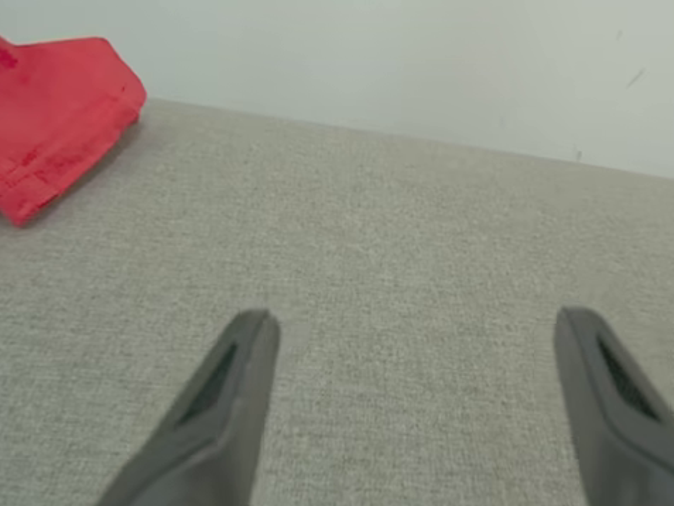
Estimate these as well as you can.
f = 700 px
Input: How far is the point at (235,363) from me, looking through this camera?
Output: 0.092 m
Input: Estimate depth: the point at (416,9).
Output: 0.635 m
Input: I'd like the distance from the camera to the point at (349,431).
Output: 0.217 m
Input: Work out how far the point at (652,3) is from the camera's viewpoint.
Output: 0.624 m
